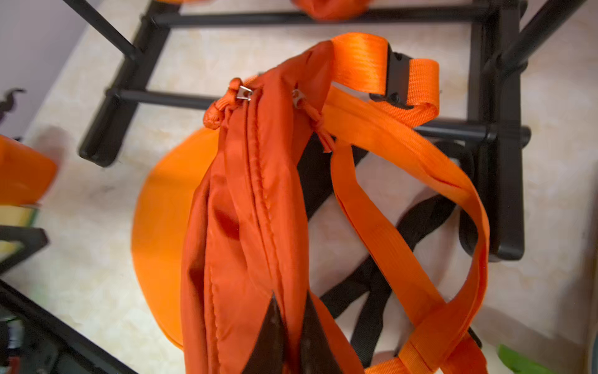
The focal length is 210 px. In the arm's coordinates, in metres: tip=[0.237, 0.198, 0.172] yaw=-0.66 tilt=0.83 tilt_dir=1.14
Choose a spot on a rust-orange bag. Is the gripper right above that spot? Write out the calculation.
Rust-orange bag: at (245, 227)
Going straight down, the gripper lands at: (325, 275)
Offset right in the image ≈ -0.019 m
Offset up in the image ≈ 0.029 m
Image right, in the arm's axes = (cos(yaw), sin(yaw)) = (cos(-0.66), sin(-0.66)) = (0.790, -0.613)
Image up, in the arm's axes = (-sin(yaw), cos(yaw)) = (0.613, 0.790)
Move = offset right × image right + offset up × image up = -0.019 × (0.790, -0.613) + 0.029 × (0.613, 0.790) = (0.003, 0.035) m
Target = tip + move = (0.237, 0.198) + (0.003, 0.035) = (0.240, 0.233) m
Distance to move = √(0.003² + 0.035²) = 0.035 m
Lined up (within 0.02 m)? 0.035 ≥ 0.02, so no
